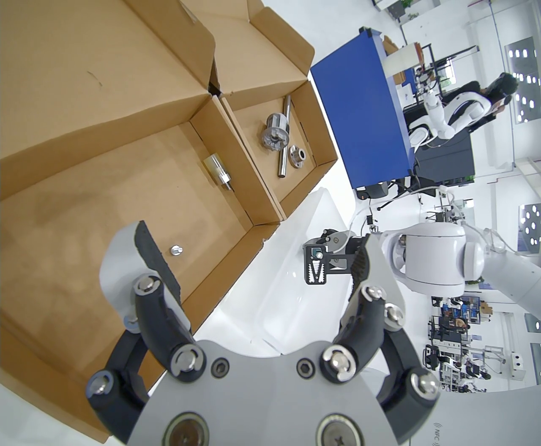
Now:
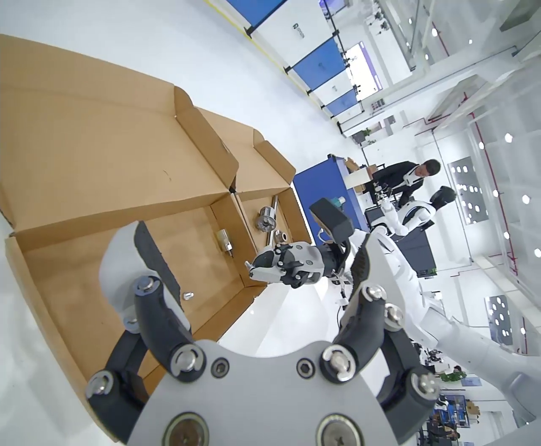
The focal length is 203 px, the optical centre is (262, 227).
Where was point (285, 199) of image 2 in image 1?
[301, 100]
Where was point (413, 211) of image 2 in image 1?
[463, 107]
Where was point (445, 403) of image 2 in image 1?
[460, 302]
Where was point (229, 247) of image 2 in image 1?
[225, 179]
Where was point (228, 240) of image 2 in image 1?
[222, 168]
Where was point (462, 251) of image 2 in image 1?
[506, 155]
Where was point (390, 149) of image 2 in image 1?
[436, 26]
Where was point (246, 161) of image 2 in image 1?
[238, 44]
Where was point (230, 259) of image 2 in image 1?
[230, 193]
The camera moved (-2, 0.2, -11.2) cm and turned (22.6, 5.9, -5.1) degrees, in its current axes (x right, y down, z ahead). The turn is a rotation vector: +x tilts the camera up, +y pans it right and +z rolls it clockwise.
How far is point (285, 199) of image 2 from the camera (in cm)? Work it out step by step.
In image 1: (301, 100)
Lens distortion: small
Corrected for the turn = (301, 100) rotated by (-22.6, -5.9, 5.1) degrees = (282, 197)
Shift in x = 282 - 285 = -3 px, too small to triangulate
Depth ≈ 71.4 cm
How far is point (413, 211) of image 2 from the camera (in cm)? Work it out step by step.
In image 1: (463, 107)
Lens distortion: too large to triangulate
Depth ≈ 211.1 cm
